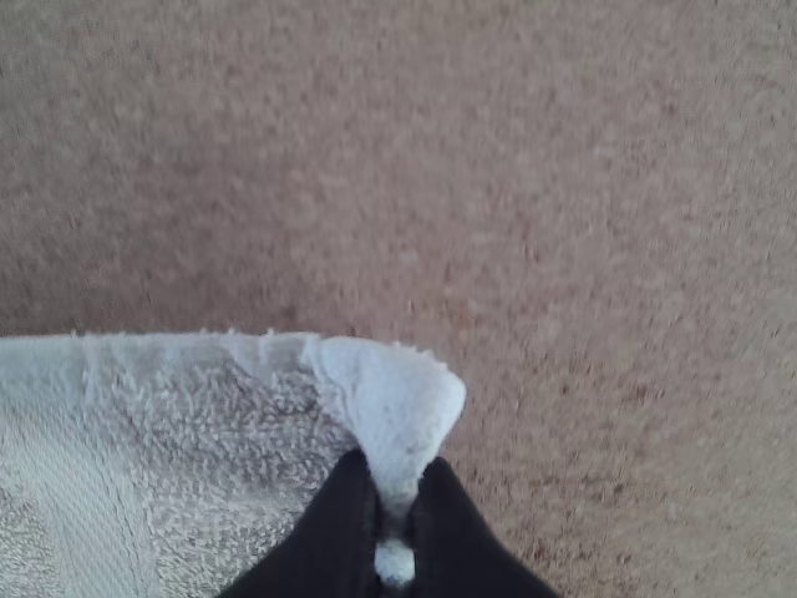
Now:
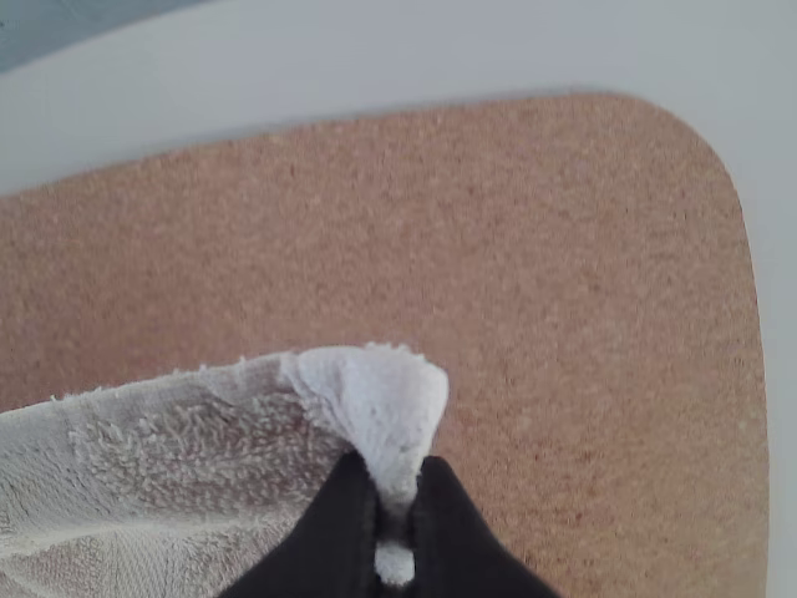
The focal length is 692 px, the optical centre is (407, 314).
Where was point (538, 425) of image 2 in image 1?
[571, 335]
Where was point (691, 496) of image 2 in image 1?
[771, 464]
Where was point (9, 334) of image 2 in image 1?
out of view
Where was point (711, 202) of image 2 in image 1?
out of view
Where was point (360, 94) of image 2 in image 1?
out of view
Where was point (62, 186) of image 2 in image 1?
out of view
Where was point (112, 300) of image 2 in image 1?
out of view
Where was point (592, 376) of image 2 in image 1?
[658, 264]
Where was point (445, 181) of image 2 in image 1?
out of view
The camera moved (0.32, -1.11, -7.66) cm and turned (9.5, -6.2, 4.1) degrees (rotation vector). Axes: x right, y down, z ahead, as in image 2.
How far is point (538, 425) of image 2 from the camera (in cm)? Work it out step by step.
Match in image 1: (571, 335)
Lens distortion: small
Corrected for the turn = (571, 335) rotated by (-9.5, 6.2, -4.1) degrees = (662, 439)
Shift in x = 662 - 538 = 124 px
Pixels from centre = 662 - 407 = 255 px
Depth = (focal length × move right - pixels from centre × move ahead) / shift = (692 × 0.32 - 255 × (-7.66)) / 124 = (221.44 - (-1953.3)) / 124 = 2174.74 / 124 = 17.5 cm
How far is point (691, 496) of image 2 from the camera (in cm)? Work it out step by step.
Match in image 1: (771, 464)
Lens distortion: too large to triangulate
Depth by eye ≈ 17.5 cm
